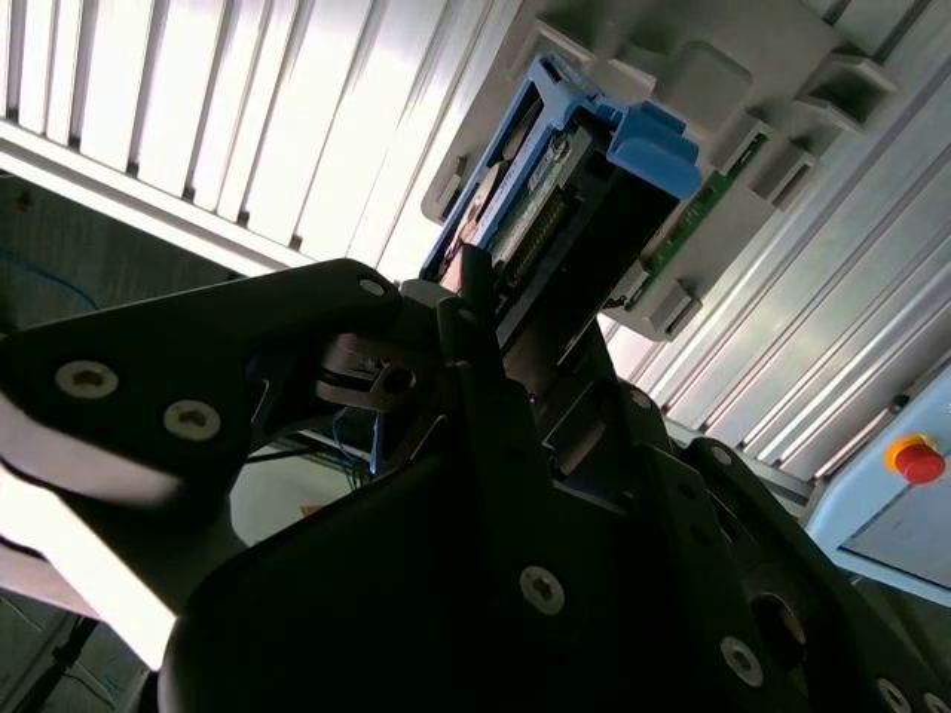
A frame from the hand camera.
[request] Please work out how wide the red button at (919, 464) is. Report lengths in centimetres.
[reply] The red button at (919, 464): about 3.0cm.
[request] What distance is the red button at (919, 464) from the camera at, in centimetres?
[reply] Roughly 42.1cm.
